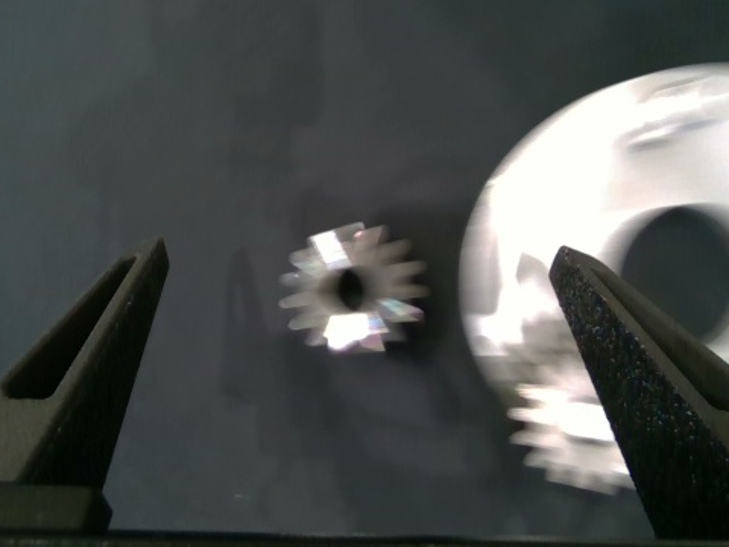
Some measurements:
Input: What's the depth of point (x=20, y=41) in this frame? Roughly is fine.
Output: 0.18 m
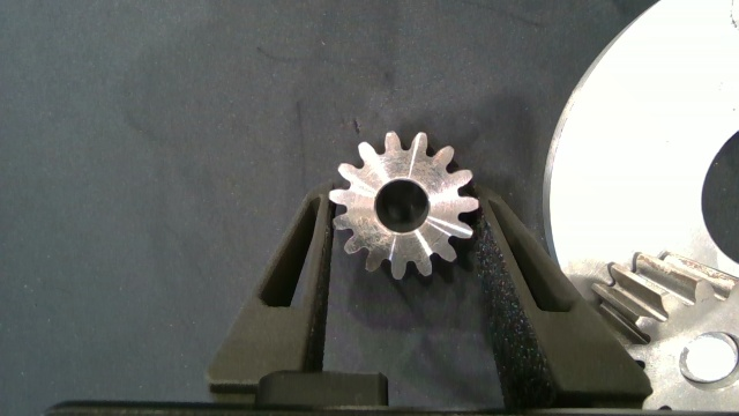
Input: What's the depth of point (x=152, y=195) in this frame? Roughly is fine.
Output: 0.14 m
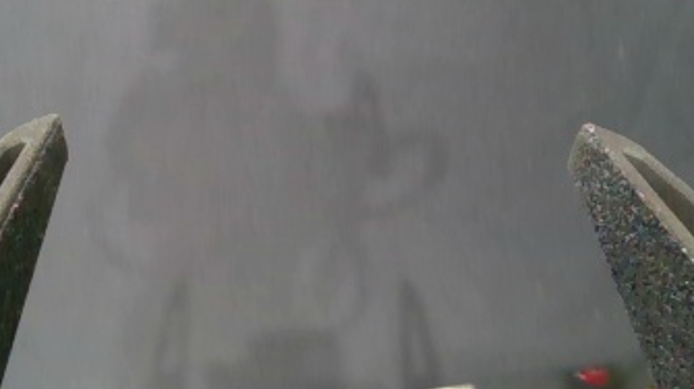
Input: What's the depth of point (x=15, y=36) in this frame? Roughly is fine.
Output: 0.32 m
